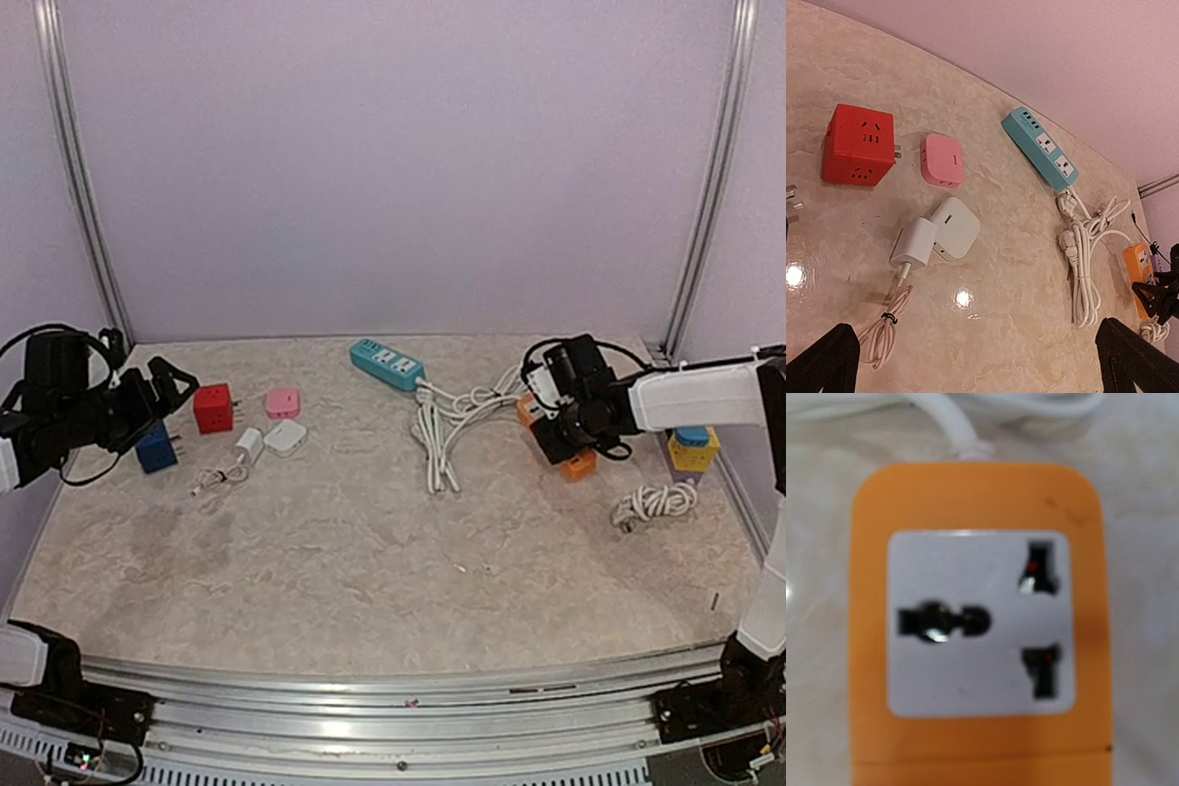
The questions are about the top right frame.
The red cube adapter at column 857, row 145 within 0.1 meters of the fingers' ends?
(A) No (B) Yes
A

